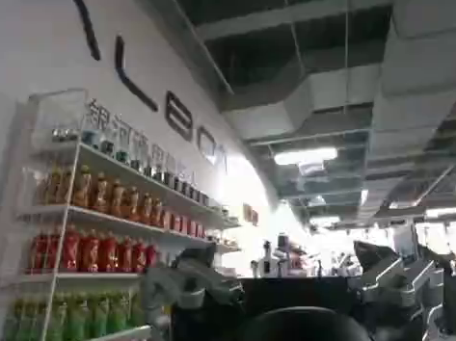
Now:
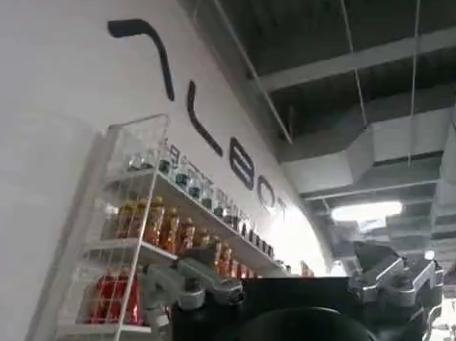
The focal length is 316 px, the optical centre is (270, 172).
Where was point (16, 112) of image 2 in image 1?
out of view
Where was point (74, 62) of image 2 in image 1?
out of view
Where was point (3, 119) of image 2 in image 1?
out of view
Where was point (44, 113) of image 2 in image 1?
out of view
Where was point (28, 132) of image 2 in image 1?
out of view
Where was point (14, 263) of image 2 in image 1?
out of view
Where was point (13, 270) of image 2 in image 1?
out of view
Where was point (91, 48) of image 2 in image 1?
out of view
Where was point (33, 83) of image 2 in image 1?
out of view
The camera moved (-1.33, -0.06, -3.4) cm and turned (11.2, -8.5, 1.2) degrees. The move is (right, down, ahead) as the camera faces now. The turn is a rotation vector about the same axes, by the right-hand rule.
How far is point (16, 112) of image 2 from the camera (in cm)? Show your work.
In image 1: out of view, so can't triangulate
Depth by eye ≈ 98.2 cm
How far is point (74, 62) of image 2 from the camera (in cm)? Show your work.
In image 1: out of view, so can't triangulate
Depth by eye ≈ 122.8 cm
